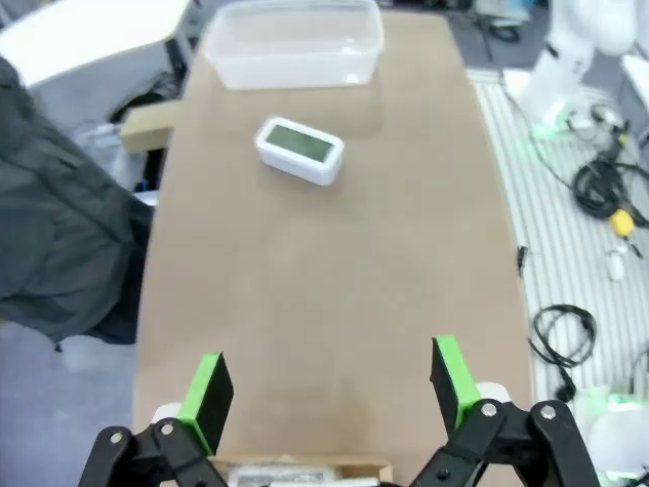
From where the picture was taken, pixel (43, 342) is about 1431 millimeters away.
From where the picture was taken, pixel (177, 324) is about 524 millimeters away.
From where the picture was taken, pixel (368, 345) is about 505 millimeters away.
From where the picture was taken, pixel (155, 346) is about 512 millimeters away.
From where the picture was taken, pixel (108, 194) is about 652 millimeters away.
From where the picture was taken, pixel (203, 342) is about 512 millimeters away.
